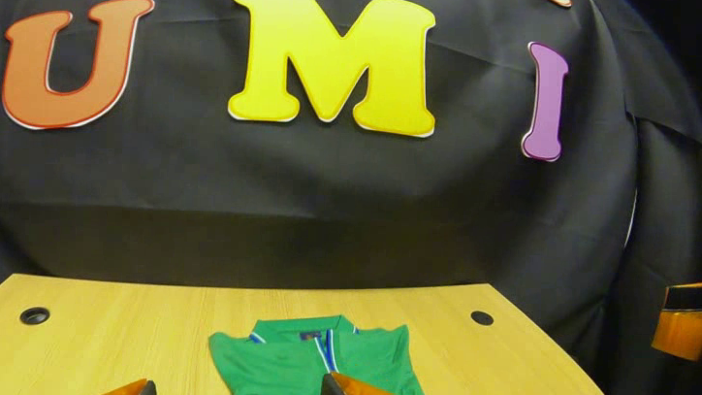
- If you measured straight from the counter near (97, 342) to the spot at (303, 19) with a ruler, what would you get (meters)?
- 0.612 meters
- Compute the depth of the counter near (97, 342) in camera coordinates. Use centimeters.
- 26.8 centimeters
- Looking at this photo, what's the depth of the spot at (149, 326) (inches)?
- 13.2 inches
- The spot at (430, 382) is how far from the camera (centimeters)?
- 33.9 centimeters
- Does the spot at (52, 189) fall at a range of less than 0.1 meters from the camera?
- no
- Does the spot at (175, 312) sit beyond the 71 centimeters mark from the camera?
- no
